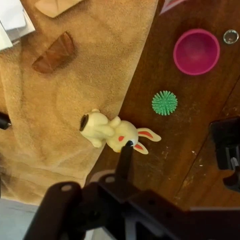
depth to the black clamp at (229, 143)	37.9 centimetres
grip width for the purple bowl at (197, 51)	6.0 centimetres
required jaw opening for the green spiky ball at (165, 103)	4.0 centimetres
